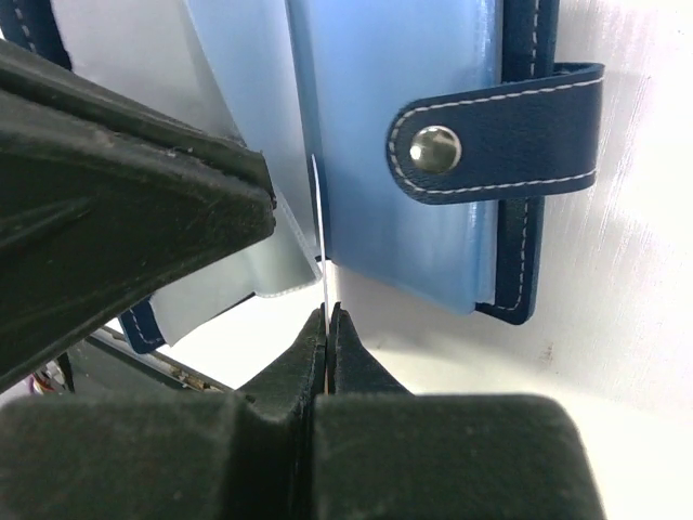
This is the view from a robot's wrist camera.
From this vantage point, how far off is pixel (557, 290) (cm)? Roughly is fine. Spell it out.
twelve centimetres
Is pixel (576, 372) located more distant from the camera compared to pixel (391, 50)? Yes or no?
yes
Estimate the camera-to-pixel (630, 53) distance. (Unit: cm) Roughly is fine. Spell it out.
ten centimetres
